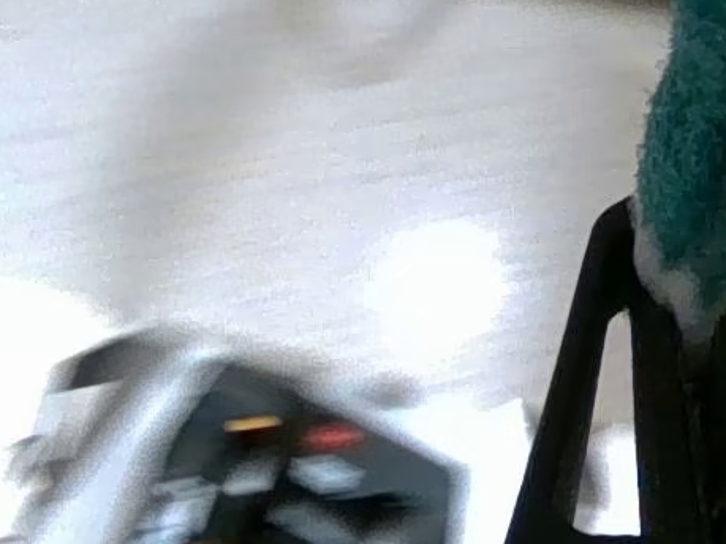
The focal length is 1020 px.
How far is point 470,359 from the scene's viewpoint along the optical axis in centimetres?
25.7

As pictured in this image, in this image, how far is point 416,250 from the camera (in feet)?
0.846

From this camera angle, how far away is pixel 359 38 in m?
0.254

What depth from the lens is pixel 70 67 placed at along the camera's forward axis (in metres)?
0.283

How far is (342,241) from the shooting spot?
0.265 meters

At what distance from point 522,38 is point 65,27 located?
0.390 ft

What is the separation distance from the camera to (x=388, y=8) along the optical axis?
0.820 ft

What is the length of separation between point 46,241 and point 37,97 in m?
0.038

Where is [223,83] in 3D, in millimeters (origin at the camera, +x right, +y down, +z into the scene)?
(-33, -47, 268)

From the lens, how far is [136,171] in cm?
28.2

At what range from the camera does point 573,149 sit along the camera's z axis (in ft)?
0.783

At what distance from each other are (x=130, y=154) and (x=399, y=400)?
0.309 ft

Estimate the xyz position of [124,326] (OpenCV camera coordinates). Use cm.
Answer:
(-6.2, 1.5, 29.2)

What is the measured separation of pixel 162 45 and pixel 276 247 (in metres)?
0.058

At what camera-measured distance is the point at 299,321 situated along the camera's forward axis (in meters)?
0.272

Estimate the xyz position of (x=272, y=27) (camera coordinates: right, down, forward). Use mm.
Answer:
(-21, -60, 261)
